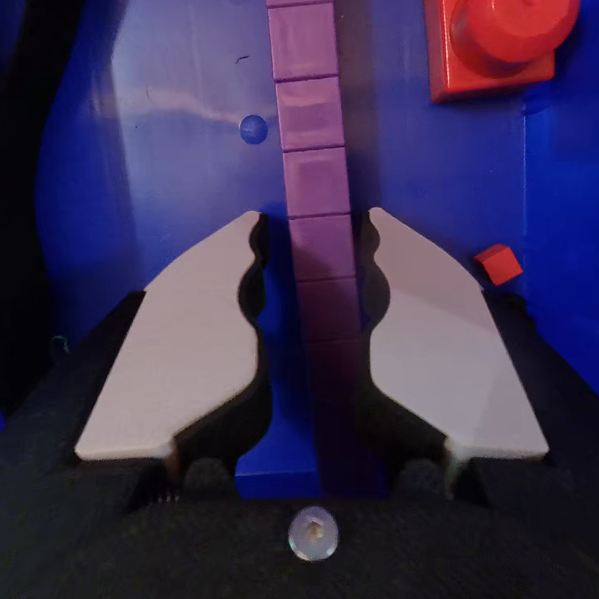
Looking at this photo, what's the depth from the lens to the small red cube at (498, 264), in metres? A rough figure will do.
0.13 m
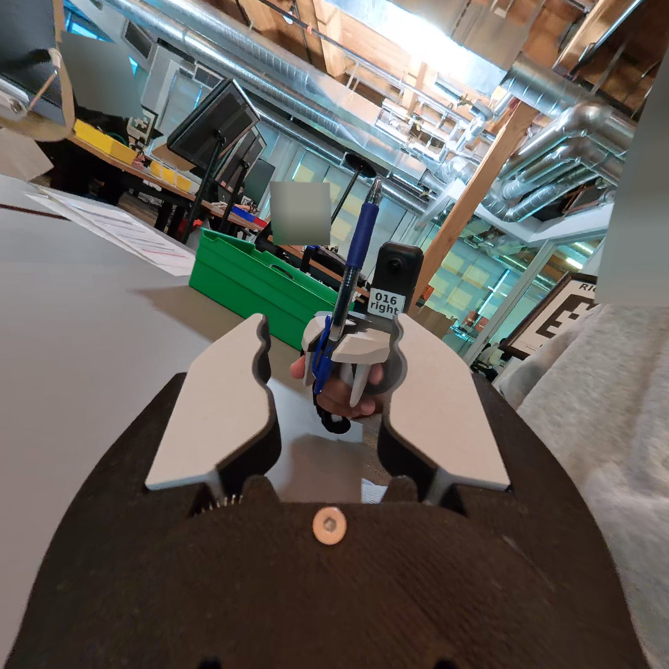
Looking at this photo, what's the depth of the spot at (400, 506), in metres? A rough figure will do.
0.05 m
